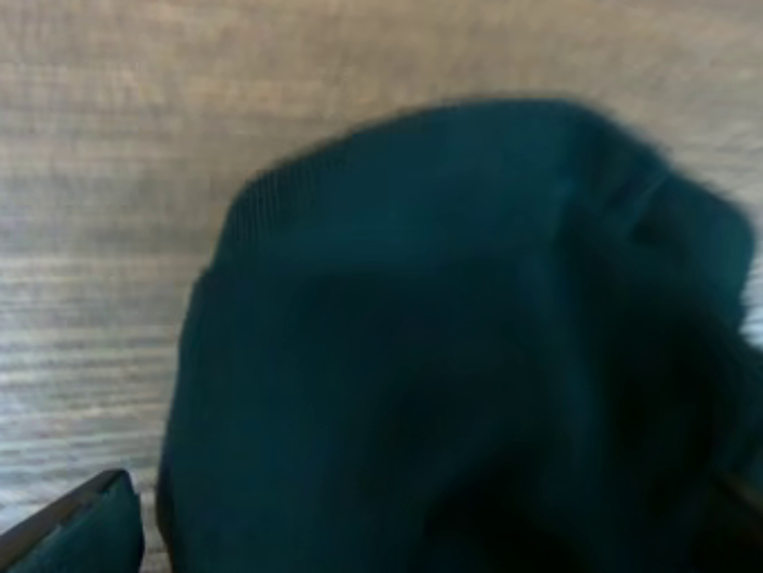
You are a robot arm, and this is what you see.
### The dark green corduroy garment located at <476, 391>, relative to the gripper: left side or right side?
right

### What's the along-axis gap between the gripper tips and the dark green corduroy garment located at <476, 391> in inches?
1.6 inches

